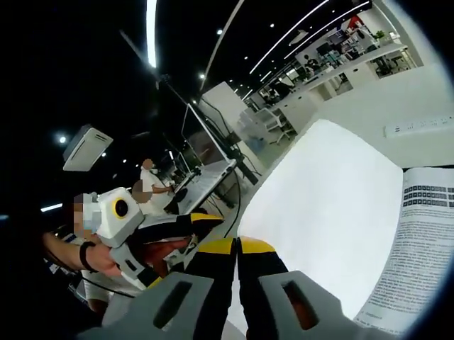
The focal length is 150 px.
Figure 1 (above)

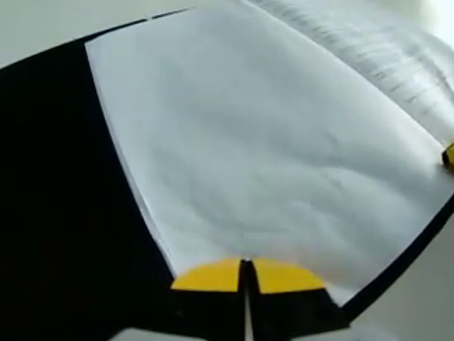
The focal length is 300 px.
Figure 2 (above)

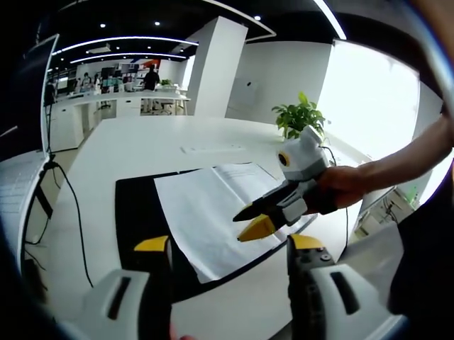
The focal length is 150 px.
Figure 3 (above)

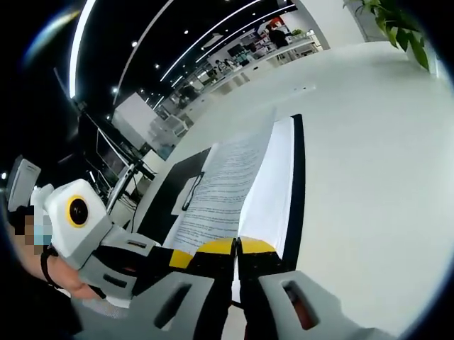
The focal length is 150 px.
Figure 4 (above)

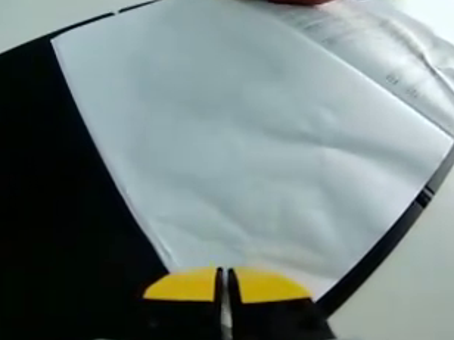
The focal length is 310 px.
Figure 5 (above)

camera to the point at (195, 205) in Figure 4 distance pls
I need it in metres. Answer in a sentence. The camera sees the point at (195, 205) in Figure 4 at a depth of 0.26 metres.
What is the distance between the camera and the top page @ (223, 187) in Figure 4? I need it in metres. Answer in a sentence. The distance between the lens and the top page @ (223, 187) in Figure 4 is 0.24 metres.
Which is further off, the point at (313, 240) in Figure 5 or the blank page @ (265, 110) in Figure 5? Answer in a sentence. Seen from the camera, of the point at (313, 240) in Figure 5 and the blank page @ (265, 110) in Figure 5 the further one is the blank page @ (265, 110) in Figure 5.
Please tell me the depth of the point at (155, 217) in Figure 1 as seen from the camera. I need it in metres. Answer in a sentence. The distance between the lens and the point at (155, 217) in Figure 1 is 0.21 metres.
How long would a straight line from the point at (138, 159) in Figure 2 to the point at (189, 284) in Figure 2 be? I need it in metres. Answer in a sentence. Going straight from the point at (138, 159) in Figure 2 to the point at (189, 284) in Figure 2 covers 0.09 metres.
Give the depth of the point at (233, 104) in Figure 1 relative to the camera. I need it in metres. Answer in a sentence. From where the picture was taken, the point at (233, 104) in Figure 1 is about 4.25 metres away.
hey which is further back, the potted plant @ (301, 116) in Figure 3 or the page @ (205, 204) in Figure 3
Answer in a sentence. Comparing the potted plant @ (301, 116) in Figure 3 with the page @ (205, 204) in Figure 3, the object at greater depth is the potted plant.
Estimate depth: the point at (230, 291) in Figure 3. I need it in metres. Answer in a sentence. The z-distance from the camera to the point at (230, 291) in Figure 3 is 0.18 metres.
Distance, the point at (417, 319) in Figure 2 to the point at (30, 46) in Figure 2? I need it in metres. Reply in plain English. Straight-line distance, the point at (417, 319) in Figure 2 to the point at (30, 46) in Figure 2: 0.40 metres.
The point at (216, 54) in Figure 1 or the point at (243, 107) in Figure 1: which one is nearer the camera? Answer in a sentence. Comparing the point at (216, 54) in Figure 1 and the point at (243, 107) in Figure 1, the smaller distance from the camera belongs to the point at (216, 54) in Figure 1.
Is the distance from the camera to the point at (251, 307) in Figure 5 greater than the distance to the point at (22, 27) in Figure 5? No
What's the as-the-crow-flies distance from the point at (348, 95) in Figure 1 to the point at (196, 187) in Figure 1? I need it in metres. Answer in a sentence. The 3D distance between the point at (348, 95) in Figure 1 and the point at (196, 187) in Figure 1 comes to 0.91 metres.
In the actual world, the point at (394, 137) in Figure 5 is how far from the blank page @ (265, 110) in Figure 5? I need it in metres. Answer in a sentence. The distance from the point at (394, 137) in Figure 5 to the blank page @ (265, 110) in Figure 5 is 0.08 metres.
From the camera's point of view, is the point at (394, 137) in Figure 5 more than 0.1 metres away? Yes
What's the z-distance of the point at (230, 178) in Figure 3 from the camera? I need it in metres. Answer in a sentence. The point at (230, 178) in Figure 3 is at a depth of 0.43 metres.
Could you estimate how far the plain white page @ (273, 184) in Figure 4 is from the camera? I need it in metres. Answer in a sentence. The camera sees the plain white page @ (273, 184) in Figure 4 at a depth of 0.18 metres.
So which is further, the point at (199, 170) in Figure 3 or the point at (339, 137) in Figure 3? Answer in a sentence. Between the point at (199, 170) in Figure 3 and the point at (339, 137) in Figure 3, the greater distance from the camera belongs to the point at (339, 137) in Figure 3.
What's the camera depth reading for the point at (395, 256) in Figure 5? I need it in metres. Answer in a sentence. The camera sees the point at (395, 256) in Figure 5 at a depth of 0.13 metres.
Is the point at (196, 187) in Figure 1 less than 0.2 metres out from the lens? No
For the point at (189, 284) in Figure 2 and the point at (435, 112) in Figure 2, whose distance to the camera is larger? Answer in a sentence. Ranking the point at (189, 284) in Figure 2 and the point at (435, 112) in Figure 2 by depth, the farther comes out as the point at (435, 112) in Figure 2.
